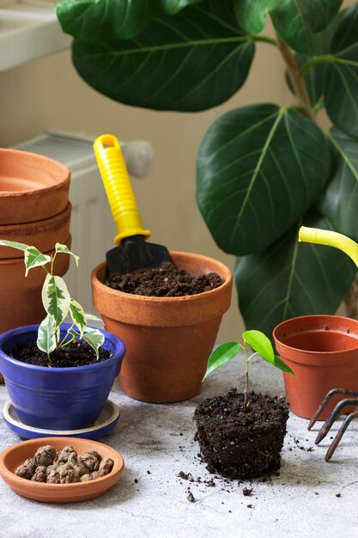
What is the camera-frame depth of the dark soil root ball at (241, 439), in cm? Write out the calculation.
Edge pixels: (195, 434), (285, 434)
Real size parallel to the image plane ≈ 8.6 cm
Size in the image = 285 − 195 = 90 px
Focal length ≈ 1580 px
Distance from the camera = focal length × real size ÷ size in the image = 1580 × 8.6 ÷ 90 = 151.0 cm
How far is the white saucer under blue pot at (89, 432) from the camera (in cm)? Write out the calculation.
Edge pixels: (4, 421), (118, 419)
Real size parallel to the image plane ≈ 11.2 cm
Size in the image = √((118 − 4)² + (421 − 419)²) = 114 px
Distance from the camera = focal length × real size ÷ size in the image = 1580 × 11.2 ÷ 114 = 155.2 cm
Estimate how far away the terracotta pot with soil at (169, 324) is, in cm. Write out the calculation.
Edge pixels: (171, 251), (170, 402)
Real size parallel to the image plane ≈ 15.6 cm
Size in the image = √((171 − 170)² + (402 − 251)²) = 151 px
Distance from the camera = focal length × real size ÷ size in the image = 1580 × 15.6 ÷ 151 = 163.2 cm
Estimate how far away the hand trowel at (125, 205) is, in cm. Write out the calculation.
Edge pixels: (111, 134), (127, 273)
Real size parallel to the image plane ≈ 15.3 cm
Size in the image = √((127 − 111)² + (273 − 134)²) = 140 px
Distance from the camera = focal length × real size ÷ size in the image = 1580 × 15.3 ÷ 140 = 172.7 cm
